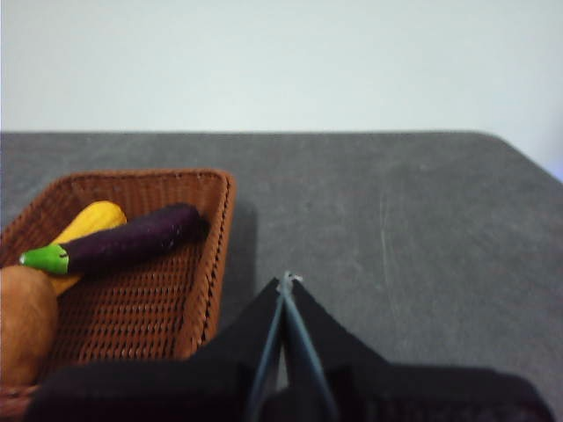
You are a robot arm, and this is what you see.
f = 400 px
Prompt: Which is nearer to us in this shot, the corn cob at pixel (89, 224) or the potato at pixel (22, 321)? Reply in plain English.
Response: The potato is closer.

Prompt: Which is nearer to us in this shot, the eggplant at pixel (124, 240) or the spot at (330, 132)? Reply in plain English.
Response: The eggplant at pixel (124, 240) is closer.

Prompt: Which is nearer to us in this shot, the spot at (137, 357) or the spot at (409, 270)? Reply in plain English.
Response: The spot at (137, 357) is closer.

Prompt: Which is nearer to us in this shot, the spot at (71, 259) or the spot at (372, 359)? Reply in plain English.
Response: The spot at (372, 359) is closer.

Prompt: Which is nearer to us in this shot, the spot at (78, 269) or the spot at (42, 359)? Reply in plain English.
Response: The spot at (42, 359) is closer.

